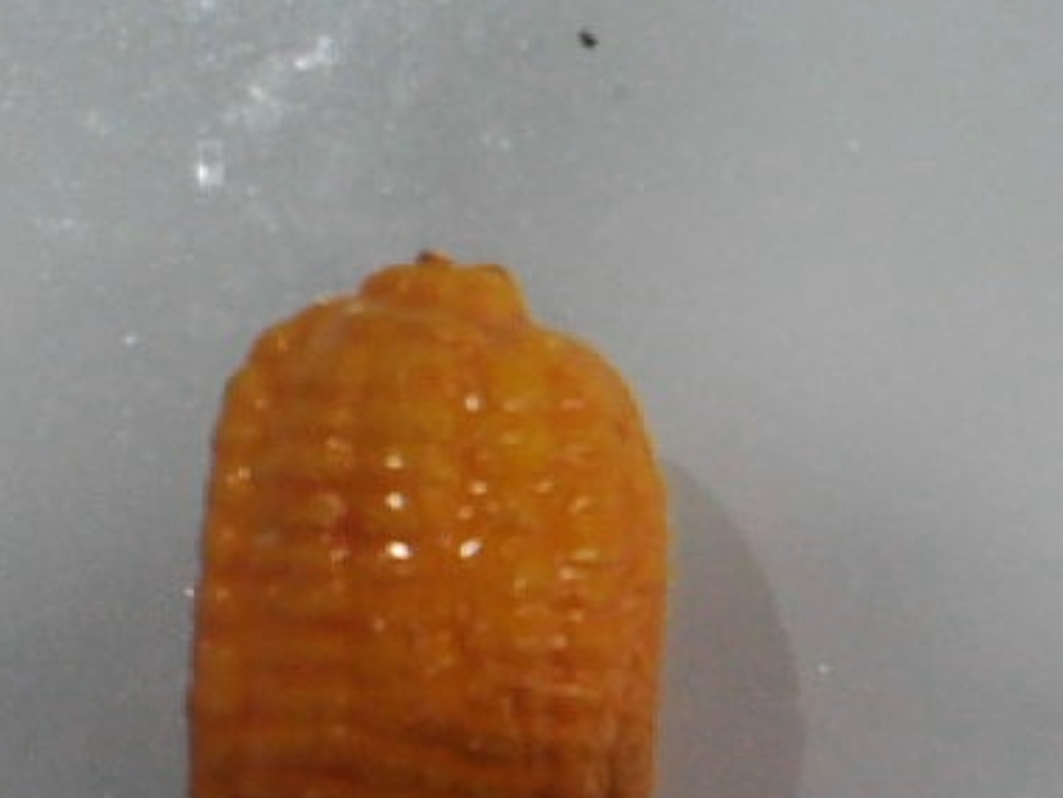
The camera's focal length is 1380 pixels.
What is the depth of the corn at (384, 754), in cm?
12.6
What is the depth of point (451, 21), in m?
0.168
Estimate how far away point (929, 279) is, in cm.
16.2
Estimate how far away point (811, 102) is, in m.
0.164
